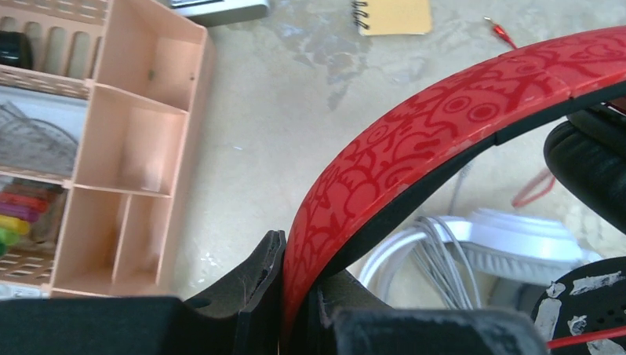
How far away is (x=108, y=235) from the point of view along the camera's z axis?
0.31 meters

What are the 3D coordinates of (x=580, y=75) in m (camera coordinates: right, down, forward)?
(0.051, -0.019, 0.064)

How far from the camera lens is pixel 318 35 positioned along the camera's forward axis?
0.37 metres

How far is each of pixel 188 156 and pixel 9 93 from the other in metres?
0.16

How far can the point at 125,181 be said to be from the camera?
1.041 ft

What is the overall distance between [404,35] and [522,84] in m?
0.34

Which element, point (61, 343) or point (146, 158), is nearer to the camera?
point (61, 343)

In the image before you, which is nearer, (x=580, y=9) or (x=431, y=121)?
(x=431, y=121)

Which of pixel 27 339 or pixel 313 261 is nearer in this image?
pixel 27 339

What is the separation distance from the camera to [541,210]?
379mm

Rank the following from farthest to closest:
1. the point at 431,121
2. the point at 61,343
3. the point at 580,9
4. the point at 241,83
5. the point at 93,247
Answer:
the point at 580,9 > the point at 241,83 > the point at 93,247 > the point at 431,121 > the point at 61,343

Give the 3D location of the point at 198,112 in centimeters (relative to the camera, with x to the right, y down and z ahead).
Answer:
(-11.3, -6.4, 33.3)

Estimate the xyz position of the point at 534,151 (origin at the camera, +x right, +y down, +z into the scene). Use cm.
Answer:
(25.4, -3.0, 38.1)

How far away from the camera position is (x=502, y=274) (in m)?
0.28

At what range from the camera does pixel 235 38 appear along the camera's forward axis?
362 mm

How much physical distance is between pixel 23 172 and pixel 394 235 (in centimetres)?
33.4

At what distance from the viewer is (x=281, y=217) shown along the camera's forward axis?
357 millimetres

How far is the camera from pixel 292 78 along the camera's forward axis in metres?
0.36

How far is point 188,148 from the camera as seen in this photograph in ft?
1.07

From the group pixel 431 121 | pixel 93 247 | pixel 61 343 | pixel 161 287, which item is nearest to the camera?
pixel 61 343

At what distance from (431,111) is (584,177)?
0.162 feet

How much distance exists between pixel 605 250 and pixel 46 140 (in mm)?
607

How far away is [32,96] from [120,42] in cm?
10.1
